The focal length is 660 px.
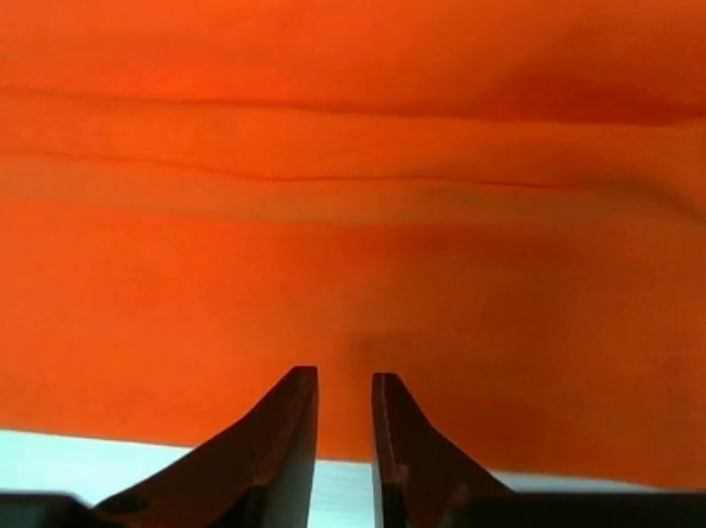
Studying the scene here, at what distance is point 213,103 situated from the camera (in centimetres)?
15.7

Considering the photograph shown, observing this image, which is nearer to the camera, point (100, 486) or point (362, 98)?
point (362, 98)

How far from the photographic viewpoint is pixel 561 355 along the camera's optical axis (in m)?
0.17

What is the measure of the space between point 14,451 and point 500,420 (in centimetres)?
16.7

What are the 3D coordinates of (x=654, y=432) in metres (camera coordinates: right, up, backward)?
(0.080, -0.045, -0.170)

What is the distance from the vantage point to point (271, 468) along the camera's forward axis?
9.4 centimetres

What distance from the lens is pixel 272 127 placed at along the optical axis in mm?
156

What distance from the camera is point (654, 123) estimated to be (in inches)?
5.50

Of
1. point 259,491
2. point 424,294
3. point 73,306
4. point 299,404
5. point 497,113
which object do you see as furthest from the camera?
point 73,306

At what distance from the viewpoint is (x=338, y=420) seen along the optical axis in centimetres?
18.9

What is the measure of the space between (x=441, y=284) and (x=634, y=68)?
0.07 meters

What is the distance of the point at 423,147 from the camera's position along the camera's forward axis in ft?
0.50

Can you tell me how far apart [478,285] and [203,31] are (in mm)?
86

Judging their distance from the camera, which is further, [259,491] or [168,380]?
[168,380]

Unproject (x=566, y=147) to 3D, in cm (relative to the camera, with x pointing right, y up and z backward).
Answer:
(4.7, 2.5, -14.5)

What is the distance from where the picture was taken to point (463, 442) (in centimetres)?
18.1

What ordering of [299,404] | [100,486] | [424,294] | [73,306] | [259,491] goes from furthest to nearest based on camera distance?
[100,486] → [73,306] → [424,294] → [299,404] → [259,491]

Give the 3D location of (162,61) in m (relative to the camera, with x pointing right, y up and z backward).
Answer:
(-0.043, 0.046, -0.154)

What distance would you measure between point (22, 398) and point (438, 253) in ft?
0.47

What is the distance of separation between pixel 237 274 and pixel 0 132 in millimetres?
68

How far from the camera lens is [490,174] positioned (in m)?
0.15

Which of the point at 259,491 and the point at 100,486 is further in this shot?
the point at 100,486

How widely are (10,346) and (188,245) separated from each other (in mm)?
74
